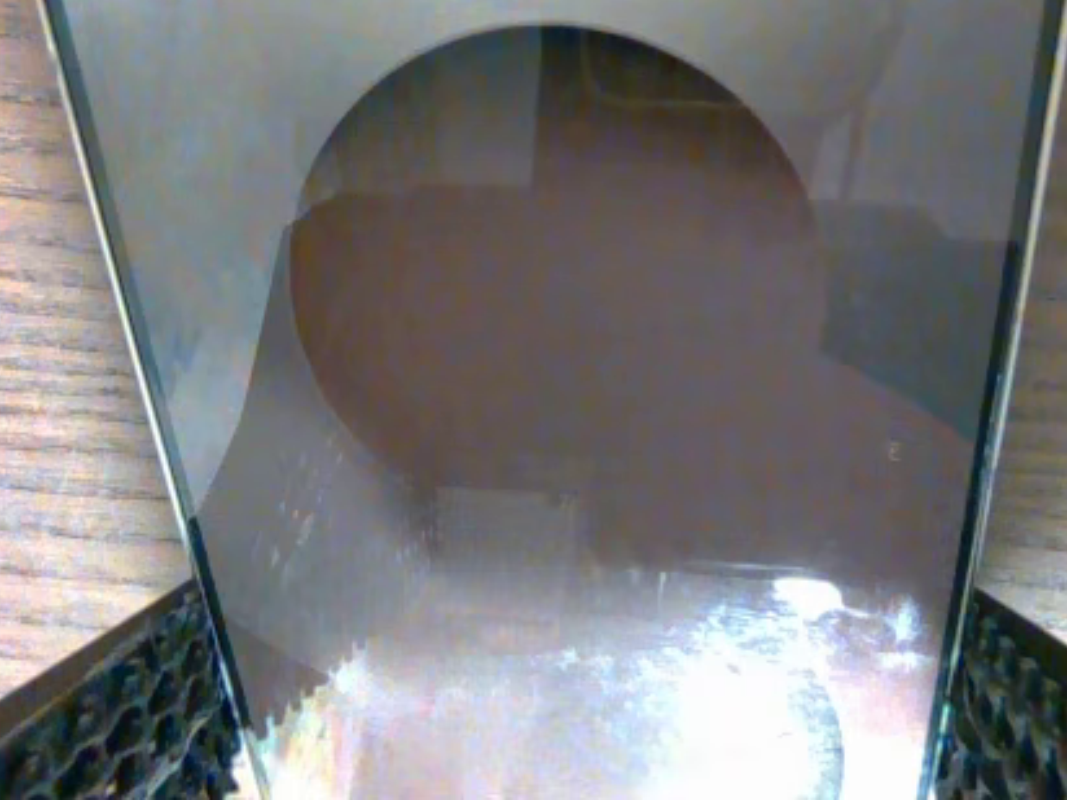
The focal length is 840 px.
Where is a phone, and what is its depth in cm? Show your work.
Pixel: (563, 143)
Opposite edges: (128, 332), (1016, 332)
Size in the image = 1016 - 128 = 888 px
Real size ≈ 8.0 cm
Distance = focal length · real size / size in the image = 840 · 8.0 / 888 = 7.6 cm
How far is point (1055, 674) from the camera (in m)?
0.070
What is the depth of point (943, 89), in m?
0.067
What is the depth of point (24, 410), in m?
0.086
